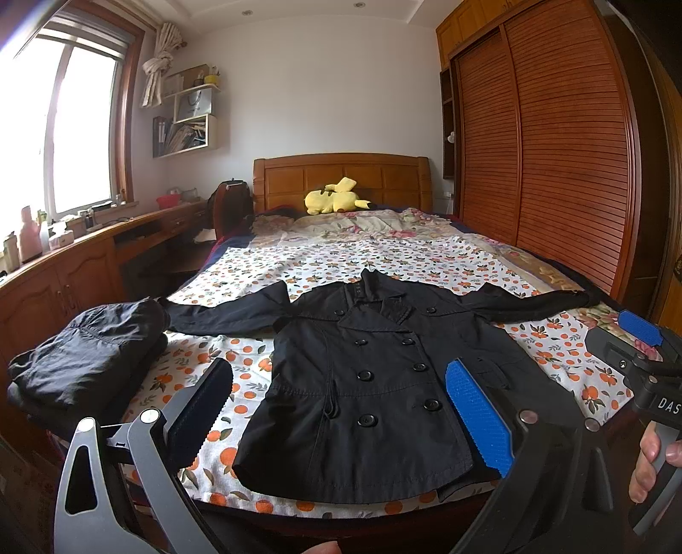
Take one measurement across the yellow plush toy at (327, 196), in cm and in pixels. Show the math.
Real span: about 38.3 cm
Edge pixels: (304, 200), (355, 193)
Span in pixels = sqrt((355 - 304)^2 + (200 - 193)^2) = 51 px
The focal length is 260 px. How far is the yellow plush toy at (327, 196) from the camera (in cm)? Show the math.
Distance = focal length * real span / span in pixels = 260 * 38.3 / 51 = 195.3 cm
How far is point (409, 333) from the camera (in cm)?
54.0
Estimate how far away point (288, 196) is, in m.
2.011
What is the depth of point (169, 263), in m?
1.348
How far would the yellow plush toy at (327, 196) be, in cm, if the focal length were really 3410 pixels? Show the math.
Distance = focal length * real span / span in pixels = 3410 * 38.3 / 51 = 2560.8 cm
